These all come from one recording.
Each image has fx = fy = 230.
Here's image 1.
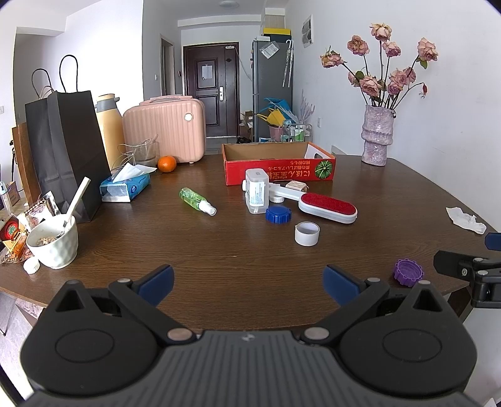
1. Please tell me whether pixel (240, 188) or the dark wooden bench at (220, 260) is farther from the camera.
pixel (240, 188)
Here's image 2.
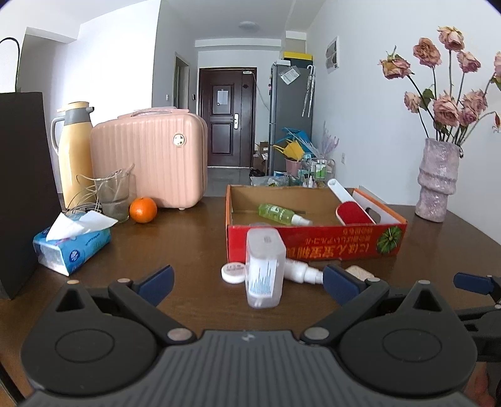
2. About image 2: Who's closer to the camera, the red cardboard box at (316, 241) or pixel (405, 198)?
red cardboard box at (316, 241)
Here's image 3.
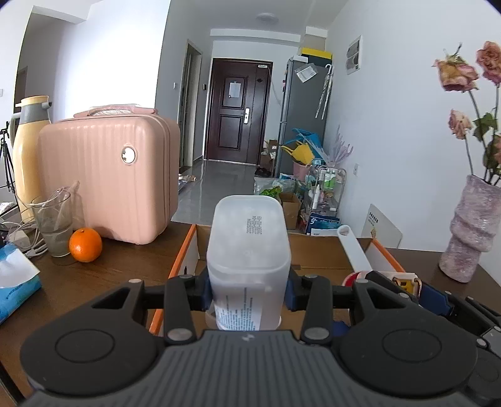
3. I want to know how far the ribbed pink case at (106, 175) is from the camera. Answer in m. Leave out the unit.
0.345
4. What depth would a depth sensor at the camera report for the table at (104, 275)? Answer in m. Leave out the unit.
0.317
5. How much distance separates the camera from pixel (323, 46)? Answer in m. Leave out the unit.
2.784
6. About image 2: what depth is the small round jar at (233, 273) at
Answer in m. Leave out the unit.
0.333
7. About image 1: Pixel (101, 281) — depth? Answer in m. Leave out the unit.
0.318
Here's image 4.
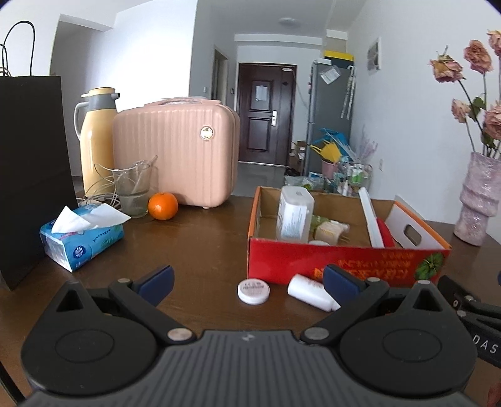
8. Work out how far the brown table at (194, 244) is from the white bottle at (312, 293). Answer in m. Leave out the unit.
0.221
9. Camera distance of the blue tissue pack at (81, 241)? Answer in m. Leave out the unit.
0.292
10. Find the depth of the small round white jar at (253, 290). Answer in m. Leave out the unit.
0.285
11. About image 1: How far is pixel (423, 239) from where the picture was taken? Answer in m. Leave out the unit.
0.405
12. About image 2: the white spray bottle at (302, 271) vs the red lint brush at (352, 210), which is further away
red lint brush
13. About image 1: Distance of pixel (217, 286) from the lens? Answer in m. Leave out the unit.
0.328
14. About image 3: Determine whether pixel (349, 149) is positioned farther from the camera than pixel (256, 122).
no
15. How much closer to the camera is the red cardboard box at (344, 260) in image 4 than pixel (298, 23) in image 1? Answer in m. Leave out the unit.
1.992
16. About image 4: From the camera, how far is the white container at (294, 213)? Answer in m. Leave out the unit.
0.322
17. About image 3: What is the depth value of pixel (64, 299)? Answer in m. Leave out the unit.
0.249
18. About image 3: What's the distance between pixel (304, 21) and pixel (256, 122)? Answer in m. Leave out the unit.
2.207
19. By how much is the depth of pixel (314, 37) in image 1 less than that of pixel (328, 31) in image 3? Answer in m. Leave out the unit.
0.720
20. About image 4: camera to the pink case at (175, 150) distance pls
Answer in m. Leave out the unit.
0.484
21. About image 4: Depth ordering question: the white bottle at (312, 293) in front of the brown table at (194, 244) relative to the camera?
yes
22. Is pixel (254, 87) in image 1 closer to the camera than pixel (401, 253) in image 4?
no
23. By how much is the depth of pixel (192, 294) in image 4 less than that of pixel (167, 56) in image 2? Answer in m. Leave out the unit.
2.335
